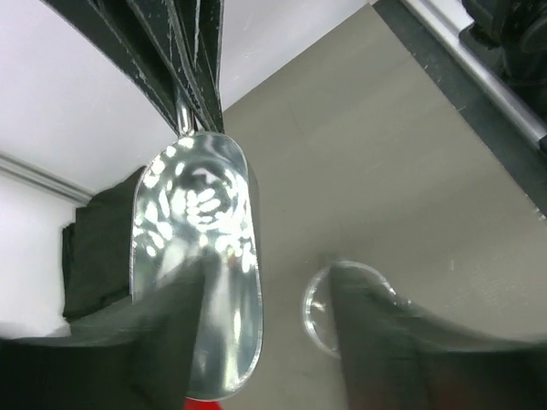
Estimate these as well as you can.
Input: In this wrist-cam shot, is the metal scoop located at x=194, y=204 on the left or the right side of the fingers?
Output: Left
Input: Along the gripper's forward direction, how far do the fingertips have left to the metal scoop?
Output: 1.7 centimetres
